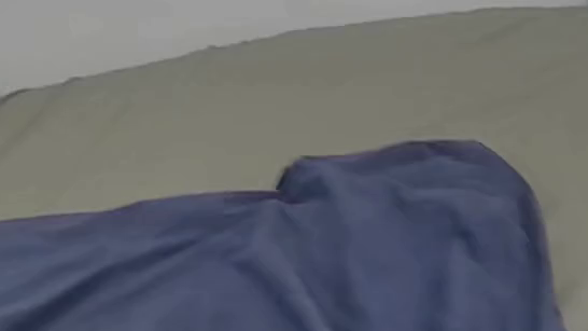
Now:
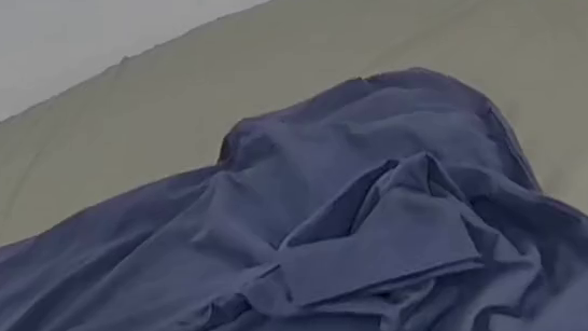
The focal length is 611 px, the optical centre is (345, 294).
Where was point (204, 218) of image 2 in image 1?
[249, 239]
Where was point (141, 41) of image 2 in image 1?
[230, 31]
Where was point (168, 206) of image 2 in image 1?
[220, 219]
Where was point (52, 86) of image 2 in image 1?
[136, 54]
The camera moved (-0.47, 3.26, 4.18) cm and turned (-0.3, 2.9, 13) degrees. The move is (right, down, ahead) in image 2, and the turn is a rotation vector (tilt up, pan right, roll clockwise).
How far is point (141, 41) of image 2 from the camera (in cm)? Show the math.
Same point in image 1: (230, 31)
Lens distortion: too large to triangulate
Depth by eye ≈ 113.0 cm
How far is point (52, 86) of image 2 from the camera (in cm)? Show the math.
Same point in image 1: (136, 54)
Lens distortion: too large to triangulate
Depth by eye ≈ 116.8 cm
